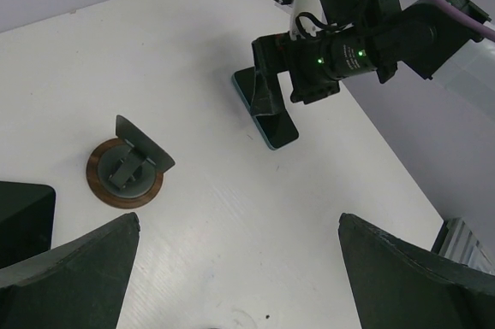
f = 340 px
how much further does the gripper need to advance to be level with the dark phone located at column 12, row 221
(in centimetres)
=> 11 cm
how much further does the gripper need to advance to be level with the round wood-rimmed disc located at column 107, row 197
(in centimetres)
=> 16 cm
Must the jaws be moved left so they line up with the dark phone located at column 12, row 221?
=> Yep
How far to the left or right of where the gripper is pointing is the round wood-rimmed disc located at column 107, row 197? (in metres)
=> Left by 0.16 m
